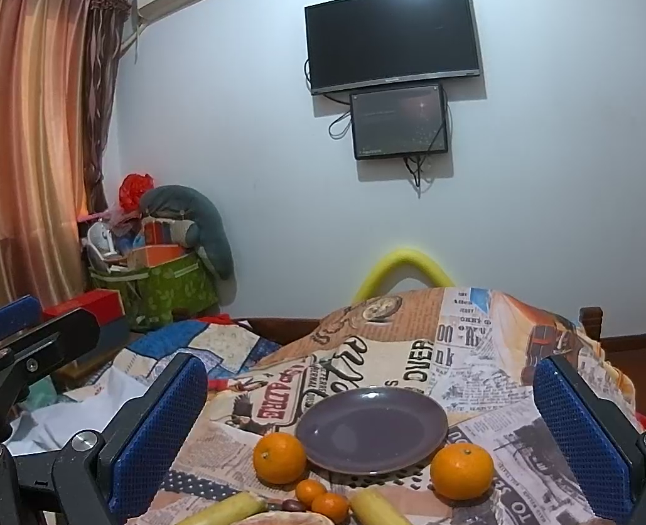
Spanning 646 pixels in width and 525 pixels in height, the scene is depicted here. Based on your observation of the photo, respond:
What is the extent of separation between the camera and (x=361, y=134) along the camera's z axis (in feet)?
5.101

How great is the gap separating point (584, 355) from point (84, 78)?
2.565 meters

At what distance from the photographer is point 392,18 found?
138.5cm

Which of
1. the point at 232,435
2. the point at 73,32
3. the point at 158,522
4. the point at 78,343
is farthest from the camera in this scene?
the point at 73,32

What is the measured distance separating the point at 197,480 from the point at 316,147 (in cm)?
153.9

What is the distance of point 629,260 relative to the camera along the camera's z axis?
52.69 inches

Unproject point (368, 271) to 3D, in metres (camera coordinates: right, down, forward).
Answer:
(0.209, 0.042, 1.775)

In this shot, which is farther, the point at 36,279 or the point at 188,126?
the point at 188,126

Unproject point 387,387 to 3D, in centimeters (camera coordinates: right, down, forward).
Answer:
(9.4, 18.8, 55.7)

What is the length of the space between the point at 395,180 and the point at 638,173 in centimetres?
111.1

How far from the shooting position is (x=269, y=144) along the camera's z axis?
5.875ft

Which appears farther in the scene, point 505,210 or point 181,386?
point 505,210

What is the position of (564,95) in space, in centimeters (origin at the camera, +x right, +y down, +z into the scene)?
(99.0, -69.9, 128.2)

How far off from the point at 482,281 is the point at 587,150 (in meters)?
0.749

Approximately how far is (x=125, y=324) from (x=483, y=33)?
5.964 ft

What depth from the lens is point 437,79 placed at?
1421 millimetres

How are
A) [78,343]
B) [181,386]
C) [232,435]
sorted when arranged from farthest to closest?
[232,435] > [78,343] > [181,386]

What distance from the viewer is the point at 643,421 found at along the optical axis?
0.410 metres

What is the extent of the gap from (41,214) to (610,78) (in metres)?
2.713

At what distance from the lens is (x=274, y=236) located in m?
1.895

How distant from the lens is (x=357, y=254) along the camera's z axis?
177.3 centimetres

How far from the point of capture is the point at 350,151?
5.472 feet
